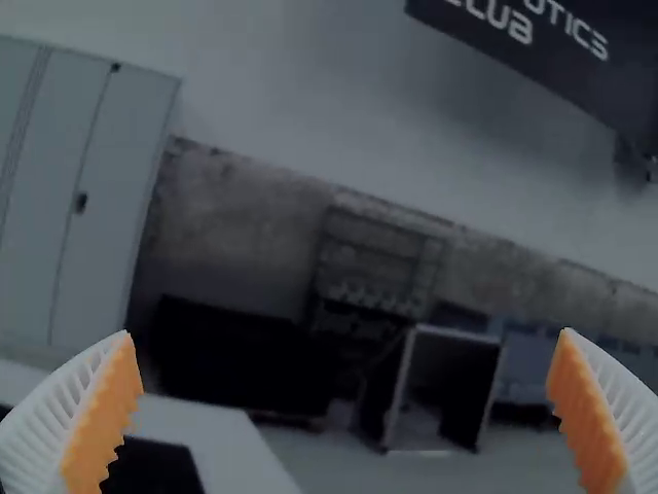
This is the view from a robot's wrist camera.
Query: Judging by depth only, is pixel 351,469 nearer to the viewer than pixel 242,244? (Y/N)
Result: Y.
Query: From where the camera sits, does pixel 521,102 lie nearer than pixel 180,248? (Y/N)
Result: N.
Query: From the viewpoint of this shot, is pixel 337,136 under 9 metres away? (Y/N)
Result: Y.
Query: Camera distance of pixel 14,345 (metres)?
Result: 3.1 metres.
